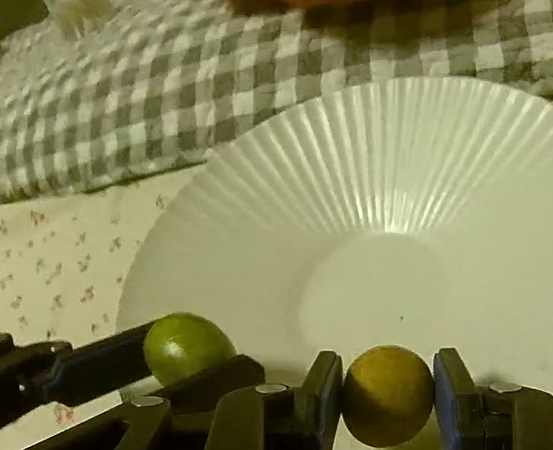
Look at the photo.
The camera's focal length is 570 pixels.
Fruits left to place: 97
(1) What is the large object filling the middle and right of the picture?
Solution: A white ribbed plate
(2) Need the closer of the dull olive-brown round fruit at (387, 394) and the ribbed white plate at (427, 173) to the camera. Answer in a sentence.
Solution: Comparing the dull olive-brown round fruit at (387, 394) and the ribbed white plate at (427, 173), the smaller distance from the camera belongs to the dull olive-brown round fruit.
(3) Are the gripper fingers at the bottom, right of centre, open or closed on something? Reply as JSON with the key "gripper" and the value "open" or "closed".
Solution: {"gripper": "closed"}
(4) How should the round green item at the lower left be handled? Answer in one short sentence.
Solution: Grip it gently so it doesn't get squashed or roll away.
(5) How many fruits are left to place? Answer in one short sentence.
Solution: There are 97 fruits left to place.
